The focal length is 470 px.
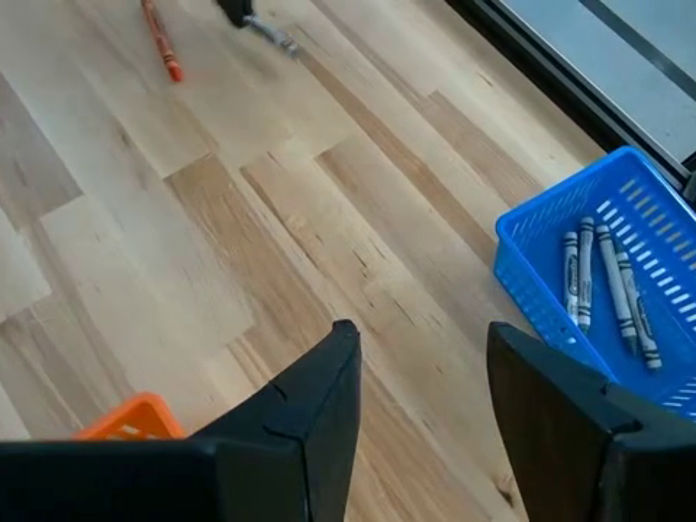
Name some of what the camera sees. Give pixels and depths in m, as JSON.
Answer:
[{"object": "blue basket", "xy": [669, 290], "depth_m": 0.291}]

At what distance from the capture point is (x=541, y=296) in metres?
0.255

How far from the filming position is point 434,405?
0.895 ft

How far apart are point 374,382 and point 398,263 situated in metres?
0.077

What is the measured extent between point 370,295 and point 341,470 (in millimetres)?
217

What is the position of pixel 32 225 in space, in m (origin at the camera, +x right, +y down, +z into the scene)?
(-0.194, -0.022, 0.305)

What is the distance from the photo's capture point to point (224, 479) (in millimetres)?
36

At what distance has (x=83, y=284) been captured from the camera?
11.52 inches

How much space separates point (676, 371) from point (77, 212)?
393mm

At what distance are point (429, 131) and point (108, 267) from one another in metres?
0.233

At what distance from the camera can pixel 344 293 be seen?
296 millimetres

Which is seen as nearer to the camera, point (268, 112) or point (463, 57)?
point (268, 112)

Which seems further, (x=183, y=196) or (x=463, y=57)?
(x=463, y=57)

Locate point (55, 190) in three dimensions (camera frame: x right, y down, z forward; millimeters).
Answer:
(-186, -45, 315)

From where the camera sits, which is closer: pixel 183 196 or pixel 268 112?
pixel 183 196

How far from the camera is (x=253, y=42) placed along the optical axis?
0.366 metres

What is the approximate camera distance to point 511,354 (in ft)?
0.284

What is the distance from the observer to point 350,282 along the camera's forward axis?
29.9 cm
